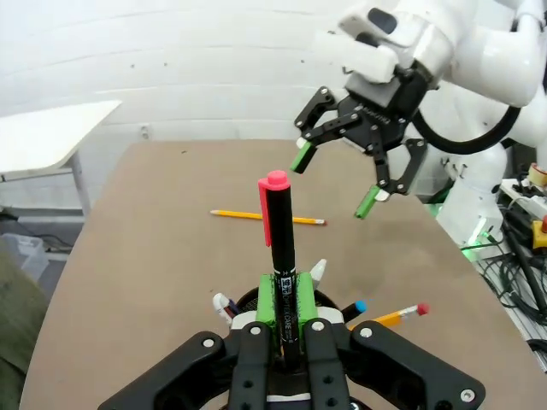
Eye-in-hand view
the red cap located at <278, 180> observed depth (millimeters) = 110
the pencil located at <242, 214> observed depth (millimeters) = 461
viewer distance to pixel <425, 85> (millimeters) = 266
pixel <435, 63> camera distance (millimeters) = 261
